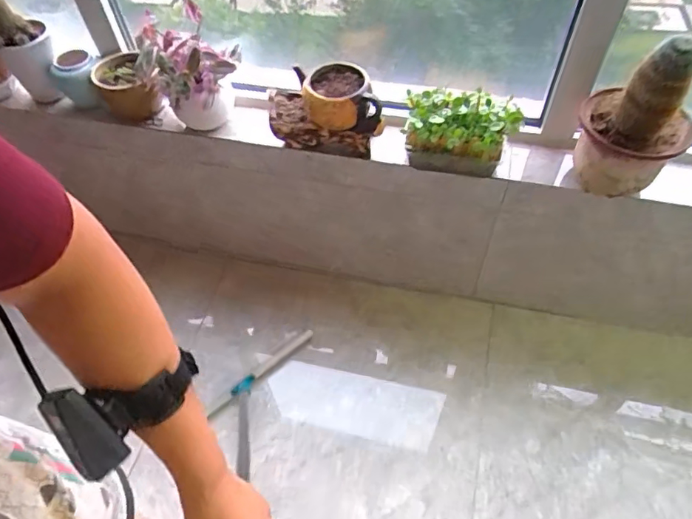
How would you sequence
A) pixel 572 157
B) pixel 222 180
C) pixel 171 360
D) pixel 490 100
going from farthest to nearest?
pixel 222 180 → pixel 572 157 → pixel 490 100 → pixel 171 360

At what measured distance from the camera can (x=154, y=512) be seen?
3.698 feet

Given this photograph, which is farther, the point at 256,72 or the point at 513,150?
the point at 256,72

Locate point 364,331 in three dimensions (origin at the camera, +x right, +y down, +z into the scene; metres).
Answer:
(0.052, 0.205, 1.437)

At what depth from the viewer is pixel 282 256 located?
155.4 cm

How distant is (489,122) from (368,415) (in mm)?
750

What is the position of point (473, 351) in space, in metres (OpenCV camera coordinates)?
(0.347, 0.251, 1.371)

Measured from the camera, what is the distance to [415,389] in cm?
132.9

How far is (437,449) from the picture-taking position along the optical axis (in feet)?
4.217

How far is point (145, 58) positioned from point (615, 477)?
1.410 metres

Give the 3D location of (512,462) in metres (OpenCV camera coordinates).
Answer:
(0.403, 0.490, 1.210)

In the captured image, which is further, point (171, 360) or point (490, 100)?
point (490, 100)

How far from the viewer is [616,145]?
99.3cm

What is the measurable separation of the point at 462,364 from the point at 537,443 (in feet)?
0.867

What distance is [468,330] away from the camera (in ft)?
4.590

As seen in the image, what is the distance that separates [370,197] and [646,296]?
74.8 cm

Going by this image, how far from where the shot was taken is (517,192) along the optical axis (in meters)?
1.133

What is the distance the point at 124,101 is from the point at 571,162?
109.9 centimetres

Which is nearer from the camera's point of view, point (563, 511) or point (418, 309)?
point (563, 511)

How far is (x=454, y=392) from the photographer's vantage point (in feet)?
4.340

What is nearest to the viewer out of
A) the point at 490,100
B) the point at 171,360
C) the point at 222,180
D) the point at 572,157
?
the point at 171,360

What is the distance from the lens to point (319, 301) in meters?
1.475

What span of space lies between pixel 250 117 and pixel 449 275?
0.679m
